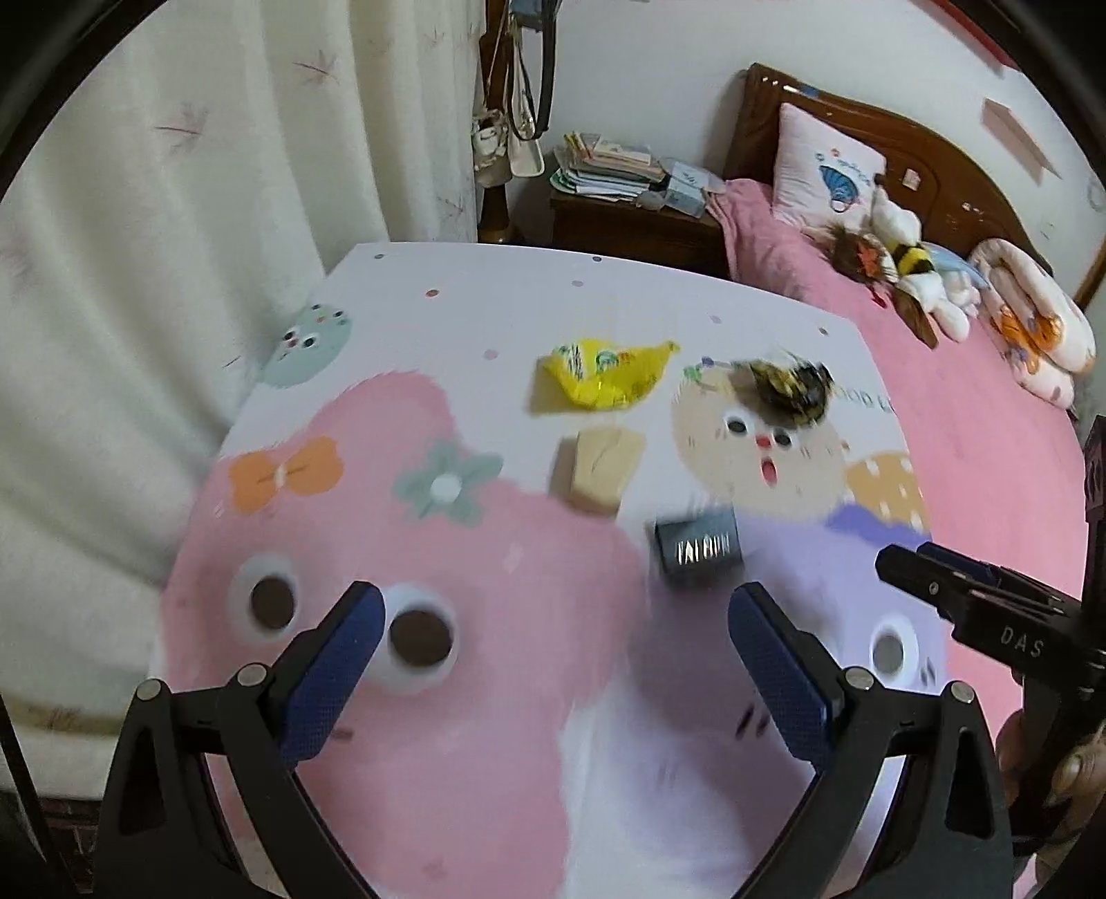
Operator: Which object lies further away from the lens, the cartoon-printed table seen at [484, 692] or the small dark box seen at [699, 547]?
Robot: the small dark box
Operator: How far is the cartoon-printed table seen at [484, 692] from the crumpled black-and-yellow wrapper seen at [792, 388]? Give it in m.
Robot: approximately 0.315 m
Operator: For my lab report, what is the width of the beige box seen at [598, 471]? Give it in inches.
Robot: approximately 1.5 in
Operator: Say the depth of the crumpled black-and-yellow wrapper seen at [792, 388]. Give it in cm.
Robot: approximately 30.1 cm
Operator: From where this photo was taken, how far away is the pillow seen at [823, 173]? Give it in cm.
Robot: approximately 74.0 cm
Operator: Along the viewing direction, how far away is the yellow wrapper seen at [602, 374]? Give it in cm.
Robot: approximately 32.0 cm
